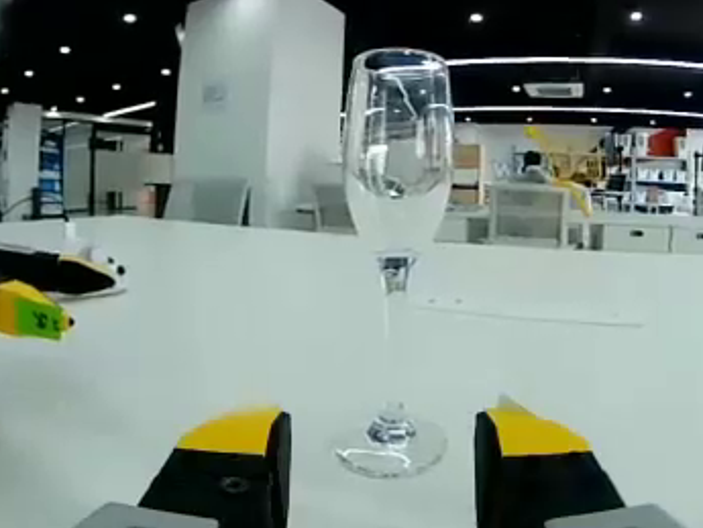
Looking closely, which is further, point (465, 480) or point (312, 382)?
point (312, 382)

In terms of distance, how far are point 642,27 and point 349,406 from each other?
181.19 inches

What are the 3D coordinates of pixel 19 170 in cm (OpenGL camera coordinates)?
(-467.6, 106.9, -460.4)

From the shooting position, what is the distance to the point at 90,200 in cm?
476.5

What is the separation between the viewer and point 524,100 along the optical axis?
4.392 m

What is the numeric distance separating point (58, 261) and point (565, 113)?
17.146 feet

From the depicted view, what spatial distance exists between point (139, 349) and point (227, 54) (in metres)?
2.510

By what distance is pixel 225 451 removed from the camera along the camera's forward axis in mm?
88

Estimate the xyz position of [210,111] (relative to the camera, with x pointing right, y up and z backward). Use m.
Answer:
(-0.898, 0.931, -2.480)

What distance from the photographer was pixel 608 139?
13.822 ft

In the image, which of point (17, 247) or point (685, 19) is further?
point (685, 19)

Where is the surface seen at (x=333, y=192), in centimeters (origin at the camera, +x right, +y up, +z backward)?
(-10.1, 38.8, -233.4)

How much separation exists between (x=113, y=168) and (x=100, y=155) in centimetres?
24.6

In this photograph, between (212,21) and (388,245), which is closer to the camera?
(388,245)

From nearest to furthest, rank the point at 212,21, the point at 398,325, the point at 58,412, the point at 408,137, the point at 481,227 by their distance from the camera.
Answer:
the point at 408,137
the point at 58,412
the point at 398,325
the point at 481,227
the point at 212,21

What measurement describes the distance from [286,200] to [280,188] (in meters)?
0.082

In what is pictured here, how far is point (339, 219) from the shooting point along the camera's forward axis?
7.621 ft

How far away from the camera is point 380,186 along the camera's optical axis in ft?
0.637

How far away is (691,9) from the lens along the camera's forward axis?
2.452 metres

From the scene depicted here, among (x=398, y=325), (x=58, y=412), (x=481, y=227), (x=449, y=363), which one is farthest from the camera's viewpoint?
(x=481, y=227)

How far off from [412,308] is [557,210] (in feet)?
5.373

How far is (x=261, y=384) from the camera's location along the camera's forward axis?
0.325 metres

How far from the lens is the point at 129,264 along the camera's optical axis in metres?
0.694
